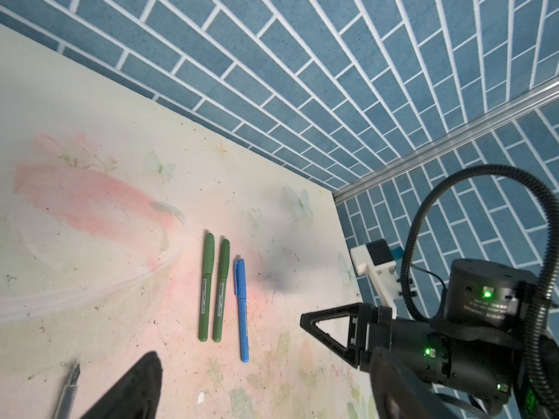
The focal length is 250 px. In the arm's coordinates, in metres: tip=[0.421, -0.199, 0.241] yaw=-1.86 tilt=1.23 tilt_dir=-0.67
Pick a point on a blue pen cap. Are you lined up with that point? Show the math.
Blue pen cap: at (240, 277)
Spot straight below the gripper: (75, 388)
Gap right in the picture ≈ 0.174 m
Gap up in the picture ≈ 0.138 m
Picture right, in the arm's axes = (cos(yaw), sin(yaw)) = (cos(-1.86), sin(-1.86)) = (-0.285, -0.958)
Picture up, in the arm's axes = (-sin(yaw), cos(yaw)) = (0.958, -0.285)
Move = gap right × picture right + gap up × picture up = 0.174 × (-0.285, -0.958) + 0.138 × (0.958, -0.285) = (0.083, -0.206) m
Goal = tip + move = (0.421, -0.199) + (0.083, -0.206) = (0.504, -0.405) m
Distance to move = √(0.083² + (-0.206)²) = 0.222 m
Lined up (within 0.02 m)? 0.222 ≥ 0.02, so no
